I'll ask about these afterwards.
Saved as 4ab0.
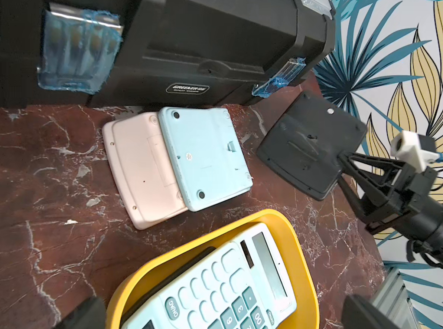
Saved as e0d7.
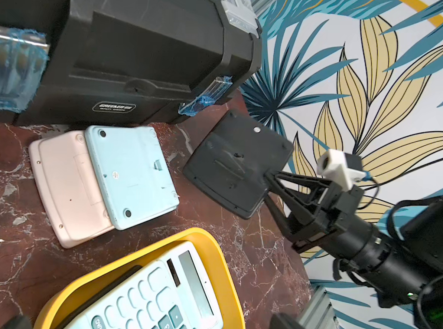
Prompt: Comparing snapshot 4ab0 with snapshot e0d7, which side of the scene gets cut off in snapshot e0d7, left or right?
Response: Left

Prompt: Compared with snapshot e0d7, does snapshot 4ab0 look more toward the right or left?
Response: Left

